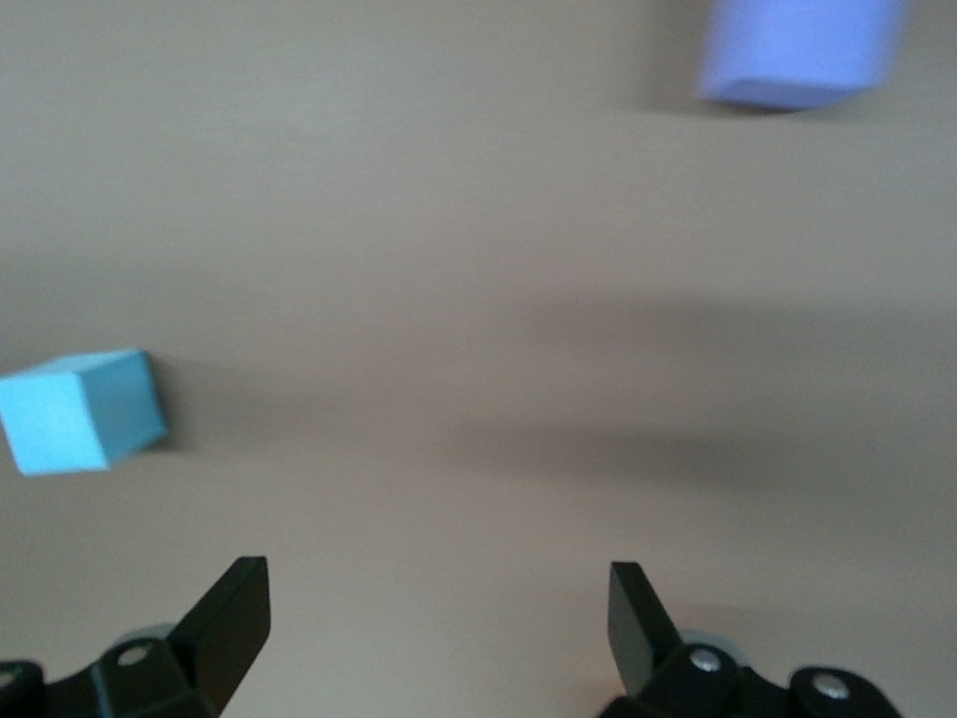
If the purple block at (800, 53) is towed to the left on screen, is it being pulled toward the blue block at (82, 412)? Answer: yes
To drag a cursor across this photo from the purple block at (800, 53) to the blue block at (82, 412), which way would you move the mouse, left or right? Answer: left
